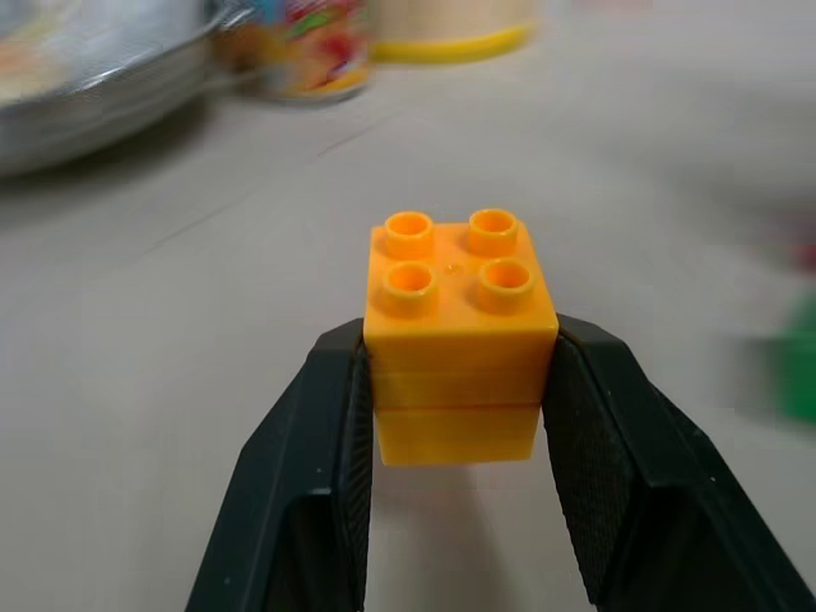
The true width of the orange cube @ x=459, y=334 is 31 millimeters.
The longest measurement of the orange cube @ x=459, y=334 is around 51 millimeters.
